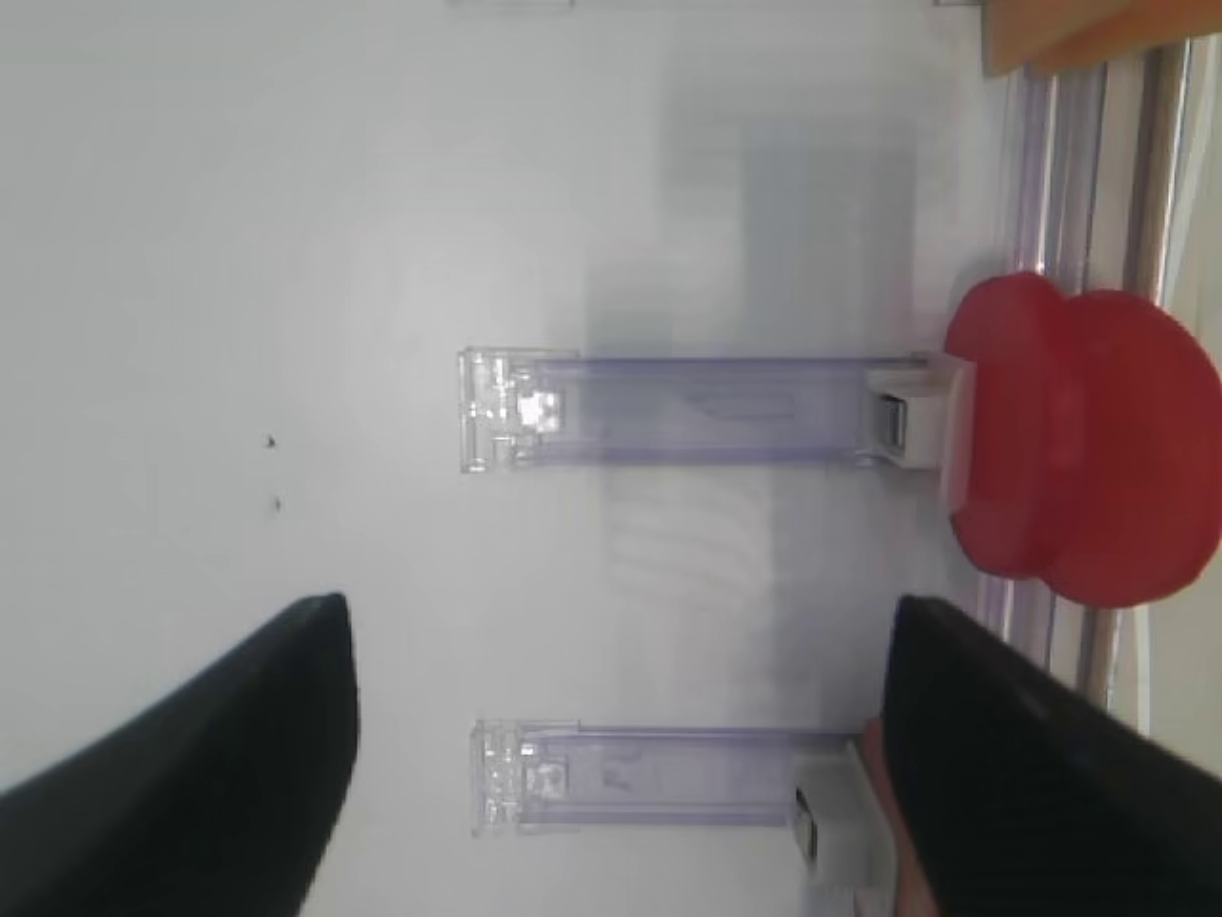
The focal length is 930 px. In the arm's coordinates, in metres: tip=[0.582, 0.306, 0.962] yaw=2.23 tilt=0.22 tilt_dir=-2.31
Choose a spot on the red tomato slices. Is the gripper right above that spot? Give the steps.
Red tomato slices: at (1079, 440)
Where the gripper would land: (633, 413)
Offset right in the image ~ 0.100 m
Offset up in the image ~ 0.007 m, after correcting for the viewing angle (in raw pixels, the point is below the landing spot)
Image right, in the arm's axes = (cos(yaw), sin(yaw)) = (cos(2.23), sin(2.23)) = (-0.612, 0.790)
Image up, in the arm's axes = (-sin(yaw), cos(yaw)) = (-0.790, -0.612)
Move = offset right * image right + offset up * image up = 0.100 * (-0.612, 0.790) + 0.007 * (-0.790, -0.612) = (-0.067, 0.075) m
New position = tip + move = (0.582, 0.306) + (-0.067, 0.075) = (0.515, 0.381) m
Distance to move = sqrt((-0.067)**2 + 0.075**2) = 0.101 m
Lined up (within 0.02 m)? 0.101 >= 0.02, so no
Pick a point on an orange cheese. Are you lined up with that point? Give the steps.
Orange cheese: at (1091, 37)
Where the gripper would land: (633, 413)
Offset right in the image ~ 0.115 m
Offset up in the image ~ 0.102 m
Image right, in the arm's axes = (cos(yaw), sin(yaw)) = (cos(2.23), sin(2.23)) = (-0.612, 0.790)
Image up, in the arm's axes = (-sin(yaw), cos(yaw)) = (-0.790, -0.612)
Move = offset right * image right + offset up * image up = 0.115 * (-0.612, 0.790) + 0.102 * (-0.790, -0.612) = (-0.151, 0.028) m
New position = tip + move = (0.582, 0.306) + (-0.151, 0.028) = (0.431, 0.334) m
Distance to move = sqrt((-0.151)**2 + 0.028**2) = 0.154 m
Lined up (within 0.02 m)? 0.154 >= 0.02, so no
